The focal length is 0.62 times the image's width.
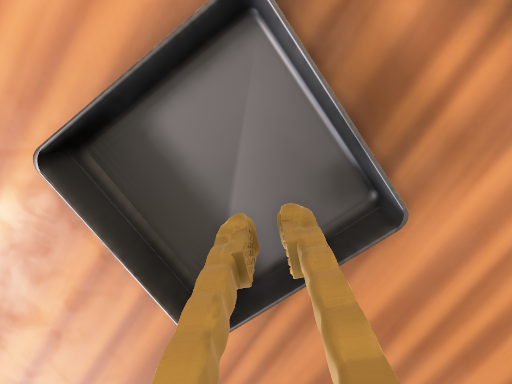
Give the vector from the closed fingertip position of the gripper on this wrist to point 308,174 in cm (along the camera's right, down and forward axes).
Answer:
(2.8, -3.3, 3.9)

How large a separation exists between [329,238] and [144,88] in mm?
149

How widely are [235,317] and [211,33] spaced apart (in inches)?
6.74

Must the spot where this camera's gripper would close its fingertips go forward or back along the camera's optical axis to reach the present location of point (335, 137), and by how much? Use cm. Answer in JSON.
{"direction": "forward", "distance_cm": 3.1}

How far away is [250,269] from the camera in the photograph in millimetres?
142

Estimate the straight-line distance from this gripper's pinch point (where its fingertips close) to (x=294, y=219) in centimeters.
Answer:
2.2

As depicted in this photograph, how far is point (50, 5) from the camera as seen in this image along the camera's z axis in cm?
19.1

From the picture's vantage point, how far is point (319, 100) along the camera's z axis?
0.632 feet

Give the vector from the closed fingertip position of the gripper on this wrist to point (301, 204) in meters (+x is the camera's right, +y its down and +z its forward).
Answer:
(0.024, -0.013, 0.044)

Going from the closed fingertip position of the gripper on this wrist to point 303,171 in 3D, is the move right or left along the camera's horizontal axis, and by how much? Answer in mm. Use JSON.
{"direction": "right", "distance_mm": 25}

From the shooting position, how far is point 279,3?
18.7 centimetres

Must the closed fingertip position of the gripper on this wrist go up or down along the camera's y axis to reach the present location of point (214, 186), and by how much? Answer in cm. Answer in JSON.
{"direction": "up", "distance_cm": 2.5}

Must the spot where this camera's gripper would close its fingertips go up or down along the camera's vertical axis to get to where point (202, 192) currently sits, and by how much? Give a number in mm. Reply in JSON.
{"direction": "up", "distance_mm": 21}

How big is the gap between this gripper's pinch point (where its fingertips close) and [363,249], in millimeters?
54

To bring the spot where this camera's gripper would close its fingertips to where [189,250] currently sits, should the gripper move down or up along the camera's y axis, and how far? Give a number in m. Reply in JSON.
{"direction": "down", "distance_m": 0.020}

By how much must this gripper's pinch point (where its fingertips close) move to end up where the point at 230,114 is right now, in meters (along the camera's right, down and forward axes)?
(-0.022, -0.070, 0.030)

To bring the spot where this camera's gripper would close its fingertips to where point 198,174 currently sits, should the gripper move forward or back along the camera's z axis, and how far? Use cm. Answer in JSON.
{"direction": "forward", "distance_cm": 4.1}

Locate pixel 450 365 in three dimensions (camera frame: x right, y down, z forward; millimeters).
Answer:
(152, 135, 251)

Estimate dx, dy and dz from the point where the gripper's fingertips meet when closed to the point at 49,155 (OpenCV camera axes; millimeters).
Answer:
(-122, -42, 8)

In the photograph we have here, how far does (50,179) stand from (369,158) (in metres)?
0.170
